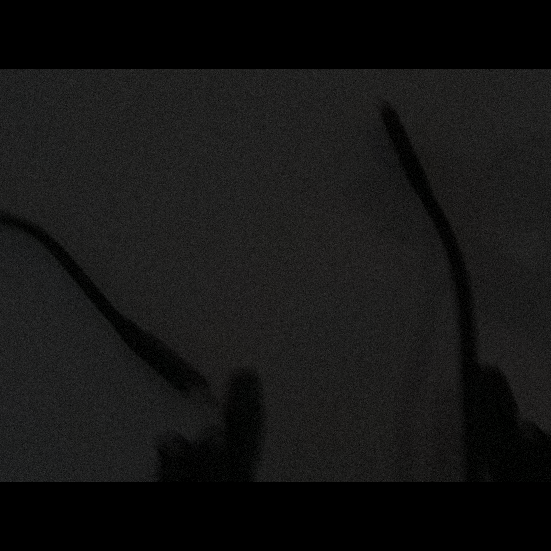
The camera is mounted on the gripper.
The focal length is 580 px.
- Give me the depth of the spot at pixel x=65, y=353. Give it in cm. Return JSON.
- {"value_cm": 21.9}
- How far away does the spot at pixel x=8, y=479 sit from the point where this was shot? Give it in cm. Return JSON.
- {"value_cm": 19.5}
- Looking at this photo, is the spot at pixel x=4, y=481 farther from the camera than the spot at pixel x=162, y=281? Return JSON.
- {"value": false}
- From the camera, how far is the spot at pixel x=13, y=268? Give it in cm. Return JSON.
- {"value_cm": 24.5}
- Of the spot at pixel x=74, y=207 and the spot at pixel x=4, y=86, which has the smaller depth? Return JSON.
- {"value": "spot at pixel x=74, y=207"}
